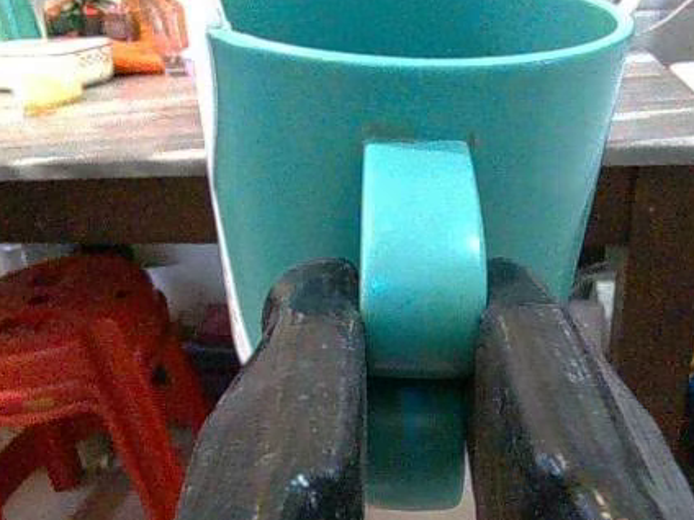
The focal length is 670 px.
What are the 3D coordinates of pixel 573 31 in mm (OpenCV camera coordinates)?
(47, -47, 136)

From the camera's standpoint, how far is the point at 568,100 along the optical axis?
0.314ft

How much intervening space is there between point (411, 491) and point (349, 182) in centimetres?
4.4

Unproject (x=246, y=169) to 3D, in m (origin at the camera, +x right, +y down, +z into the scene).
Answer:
(-0.016, -0.014, 0.105)

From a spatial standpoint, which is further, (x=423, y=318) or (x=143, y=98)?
(x=143, y=98)

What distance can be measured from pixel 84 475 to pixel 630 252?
1.131 metres

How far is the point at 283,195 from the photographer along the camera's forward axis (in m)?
0.102

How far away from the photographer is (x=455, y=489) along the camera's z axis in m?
0.089

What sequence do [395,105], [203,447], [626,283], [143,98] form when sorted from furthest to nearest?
[143,98] → [626,283] → [395,105] → [203,447]

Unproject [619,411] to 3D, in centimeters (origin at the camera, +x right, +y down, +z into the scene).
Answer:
(2.6, 1.4, 6.2)

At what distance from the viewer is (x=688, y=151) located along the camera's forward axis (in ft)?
1.578

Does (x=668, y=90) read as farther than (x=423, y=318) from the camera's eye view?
Yes

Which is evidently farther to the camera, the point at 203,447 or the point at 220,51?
the point at 220,51

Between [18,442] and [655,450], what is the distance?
133.1 cm

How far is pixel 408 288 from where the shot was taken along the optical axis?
0.254ft

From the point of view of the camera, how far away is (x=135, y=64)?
1023 mm

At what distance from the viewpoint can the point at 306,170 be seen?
0.319ft

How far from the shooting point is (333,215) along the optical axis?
10.0 cm

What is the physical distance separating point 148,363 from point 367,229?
2.939ft

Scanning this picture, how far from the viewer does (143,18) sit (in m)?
1.173

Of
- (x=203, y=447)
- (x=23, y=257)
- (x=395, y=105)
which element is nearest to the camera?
(x=203, y=447)

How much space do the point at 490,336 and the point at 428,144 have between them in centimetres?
2.9

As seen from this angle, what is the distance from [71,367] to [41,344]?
0.152ft
